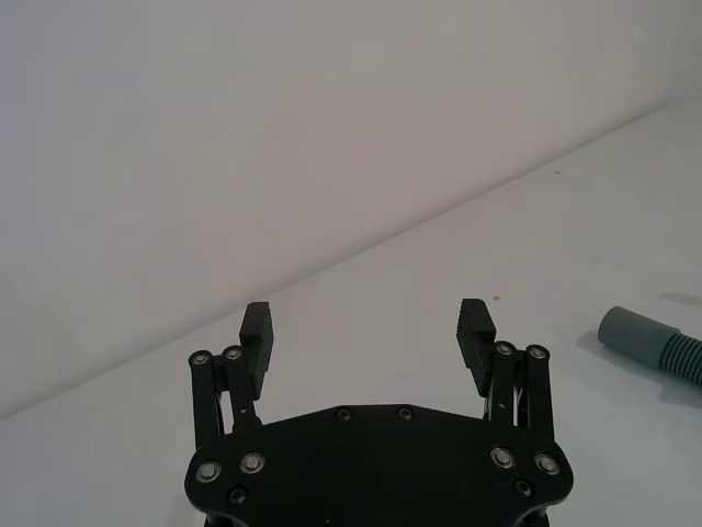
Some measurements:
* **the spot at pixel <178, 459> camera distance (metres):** 0.264
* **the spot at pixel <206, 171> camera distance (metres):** 0.336
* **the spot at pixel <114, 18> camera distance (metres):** 0.265
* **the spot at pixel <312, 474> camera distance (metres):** 0.094
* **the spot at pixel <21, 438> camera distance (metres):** 0.297
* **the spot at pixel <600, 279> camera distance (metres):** 0.352
